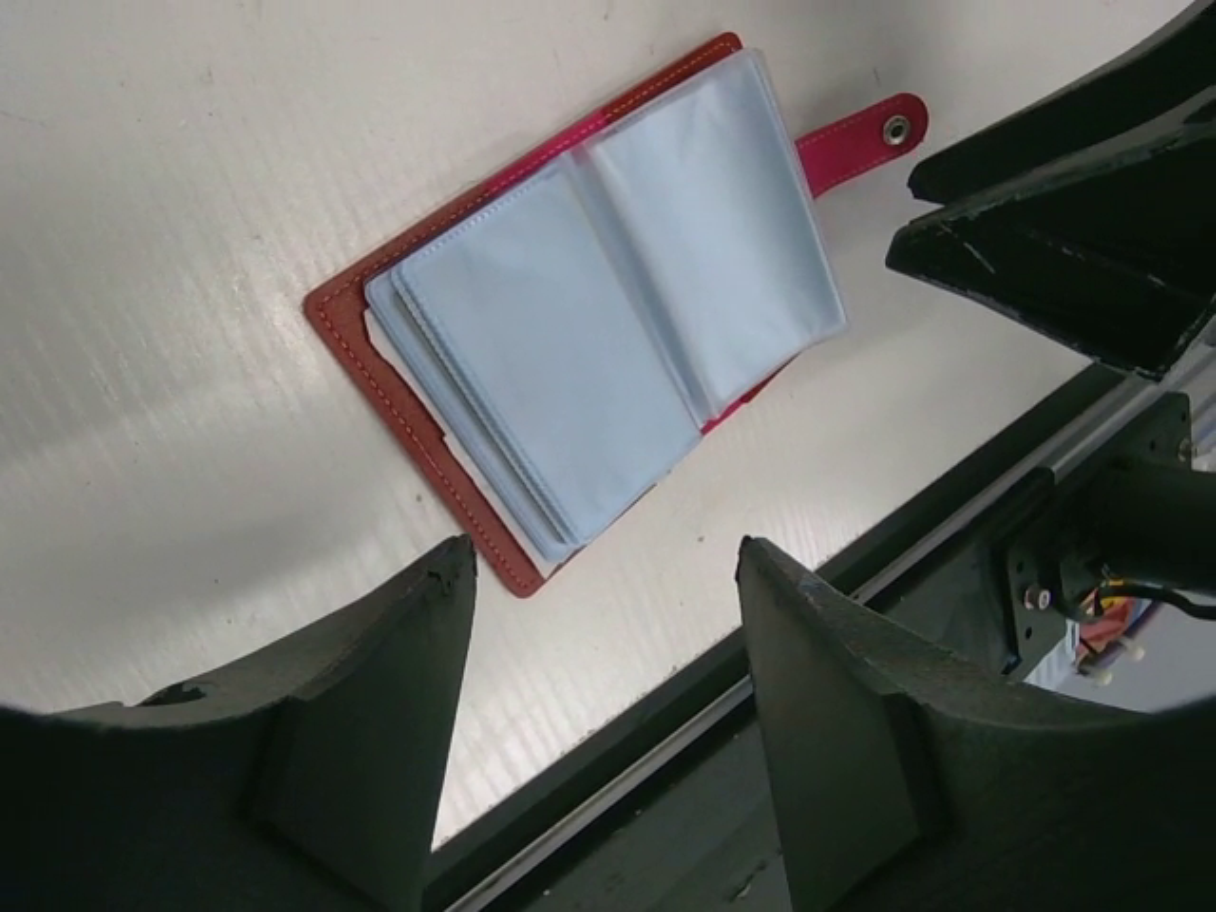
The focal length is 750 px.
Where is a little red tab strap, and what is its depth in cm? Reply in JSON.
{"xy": [850, 147], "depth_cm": 25.6}
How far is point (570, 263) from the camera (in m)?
0.20
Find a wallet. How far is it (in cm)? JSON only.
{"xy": [555, 333], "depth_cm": 20.4}
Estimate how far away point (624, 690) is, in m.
0.25
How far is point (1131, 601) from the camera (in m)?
0.44
